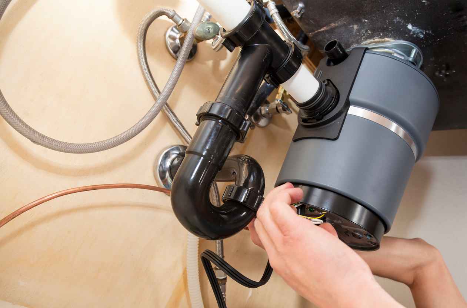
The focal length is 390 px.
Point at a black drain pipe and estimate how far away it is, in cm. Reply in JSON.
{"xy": [218, 152], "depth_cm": 42.4}
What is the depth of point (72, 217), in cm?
53.0
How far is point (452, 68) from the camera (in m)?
0.556
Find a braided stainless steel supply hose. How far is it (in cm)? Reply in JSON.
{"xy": [153, 84], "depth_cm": 58.5}
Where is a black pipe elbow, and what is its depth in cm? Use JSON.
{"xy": [200, 202], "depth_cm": 41.8}
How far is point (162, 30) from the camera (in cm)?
61.9
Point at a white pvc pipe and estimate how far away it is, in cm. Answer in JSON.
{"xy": [302, 85], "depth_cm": 48.9}
